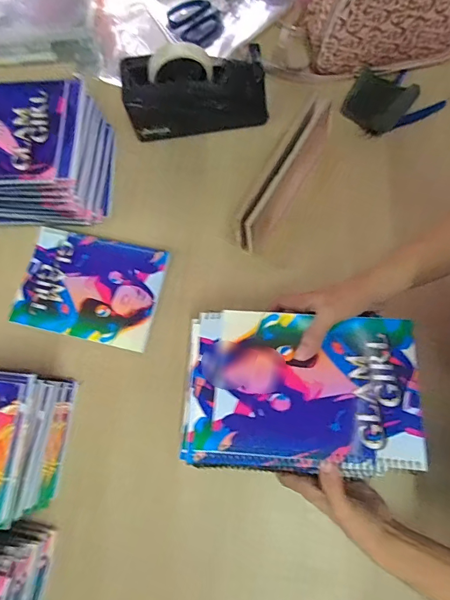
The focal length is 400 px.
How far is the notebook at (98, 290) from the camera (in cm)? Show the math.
Opposite edges: (25, 271), (157, 303)
Actual size ~ 19.0 cm
Size in pixels = sqrt((157 - 25)**2 + (303 - 271)**2) = 136 px
Depth = focal length * actual size / size in pixels = 400 * 19.0 / 136 = 55.9 cm
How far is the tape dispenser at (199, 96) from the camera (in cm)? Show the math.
Opposite edges: (122, 100), (264, 84)
Actual size ~ 20.5 cm
Size in pixels = sqrt((264 - 122)**2 + (100 - 84)**2) = 143 px
Depth = focal length * actual size / size in pixels = 400 * 20.5 / 143 = 57.3 cm
